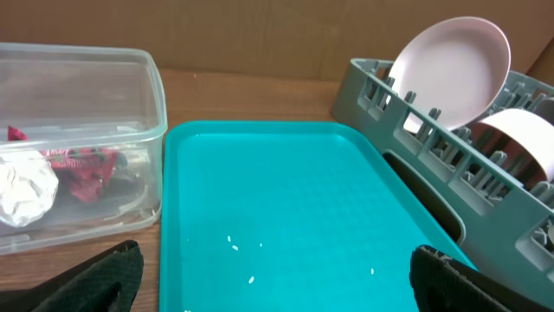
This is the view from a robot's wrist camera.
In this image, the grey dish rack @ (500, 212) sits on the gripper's right.
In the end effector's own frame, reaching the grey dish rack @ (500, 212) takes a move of 22.4 cm to the right, 10.0 cm down and 15.5 cm forward.
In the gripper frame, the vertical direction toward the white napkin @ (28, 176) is down.
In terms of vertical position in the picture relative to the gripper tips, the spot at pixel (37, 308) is further down.
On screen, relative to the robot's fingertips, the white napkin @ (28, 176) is higher.
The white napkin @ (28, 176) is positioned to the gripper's left.
